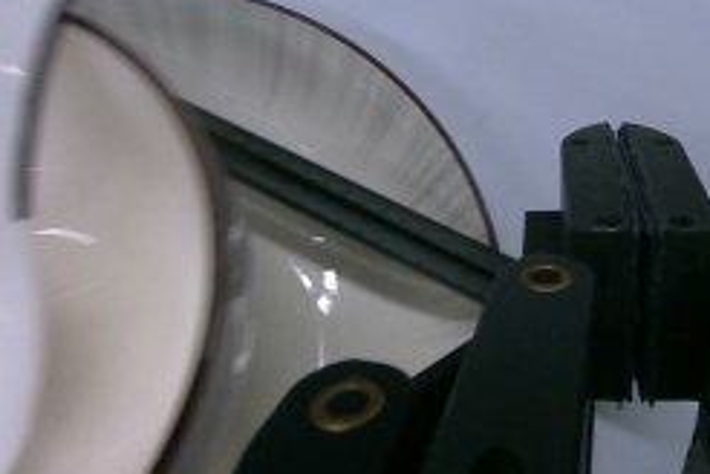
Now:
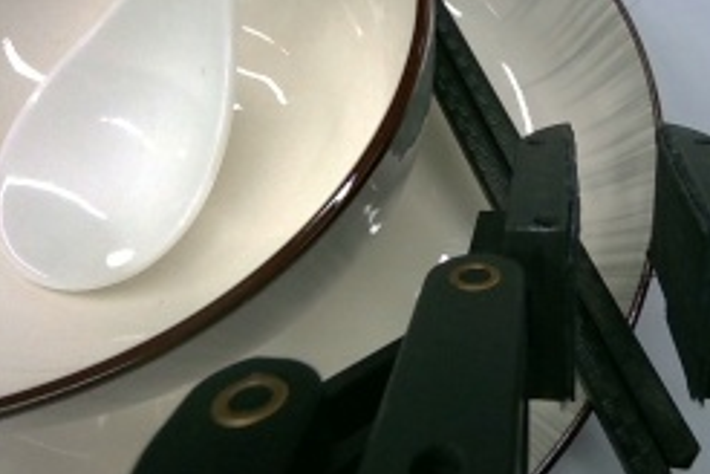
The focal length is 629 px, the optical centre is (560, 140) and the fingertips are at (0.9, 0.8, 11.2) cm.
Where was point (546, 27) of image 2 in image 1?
[395, 162]
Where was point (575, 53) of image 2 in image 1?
[431, 184]
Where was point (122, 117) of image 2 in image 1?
out of view
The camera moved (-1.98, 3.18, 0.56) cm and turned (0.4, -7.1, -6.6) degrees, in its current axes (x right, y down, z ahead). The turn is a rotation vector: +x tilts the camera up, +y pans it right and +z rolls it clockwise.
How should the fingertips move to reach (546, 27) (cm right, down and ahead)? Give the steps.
In image 1: (395, 162)
Lens distortion: small
Corrected for the turn = (395, 162) rotated by (-0.4, 7.1, 6.6) degrees = (474, 152)
Parallax in y = 152 - 27 = 125 px
Pixels from centre = 152 - 140 = 12 px
Depth = (focal length * move down - pixels from centre * move ahead) / parallax = (629 * 3.18 - 12 * 0.56) / 125 = (2000.22 - 6.72) / 125 = 1993.5 / 125 = 15.9 cm
Right of the camera = (x - centre x) * depth / focal length = (546 - 560) * 15.9 / 629 = -0.4 cm
Down from the camera = (y - centre y) * depth / focal length = (27 - 140) * 15.9 / 629 = -2.9 cm
Offset = (right, down, depth) - fingertips = (-0.4, -2.9, 15.9) - (0.9, 0.8, 11.2) = (-1.3, -3.7, 4.7) cm
Would closing now pinch that exact spot? no
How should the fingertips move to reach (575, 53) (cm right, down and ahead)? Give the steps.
In image 1: (431, 184)
Lens distortion: small
Corrected for the turn = (431, 184) rotated by (-0.4, 7.1, 6.6) degrees = (506, 177)
Parallax in y = 177 - 53 = 124 px
Pixels from centre = 177 - 140 = 37 px
Depth = (focal length * move down - pixels from centre * move ahead) / parallax = (629 * 3.18 - 37 * 0.56) / 124 = (2000.22 - 20.72) / 124 = 1979.5 / 124 = 16.0 cm
Right of the camera = (x - centre x) * depth / focal length = (575 - 560) * 16.0 / 629 = 0.4 cm
Down from the camera = (y - centre y) * depth / focal length = (53 - 140) * 16.0 / 629 = -2.2 cm
Offset = (right, down, depth) - fingertips = (0.4, -2.2, 16.0) - (0.9, 0.8, 11.2) = (-0.5, -3.0, 4.8) cm
Would closing now pinch that exact spot? no
